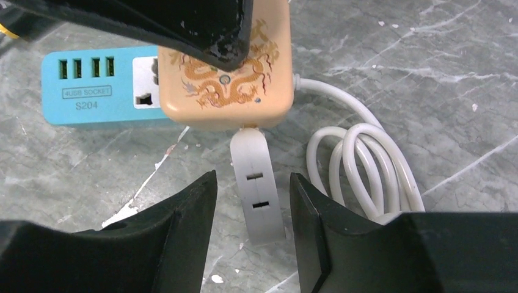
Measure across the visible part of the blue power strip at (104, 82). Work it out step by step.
True span ≈ 5.0 cm
Endpoints: (102, 49), (107, 123)
Apparent span = √((107 - 102)² + (123 - 49)²) = 74 px
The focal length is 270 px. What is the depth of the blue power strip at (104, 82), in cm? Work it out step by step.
Depth = focal length × true span / apparent span = 270 × 5.0 / 74 = 18.2 cm
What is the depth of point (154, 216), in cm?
8.4
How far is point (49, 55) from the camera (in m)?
0.172
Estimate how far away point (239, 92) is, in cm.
10.6
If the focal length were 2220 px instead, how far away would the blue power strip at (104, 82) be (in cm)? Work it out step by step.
Depth = focal length × true span / apparent span = 2220 × 5.0 / 74 = 150.0 cm
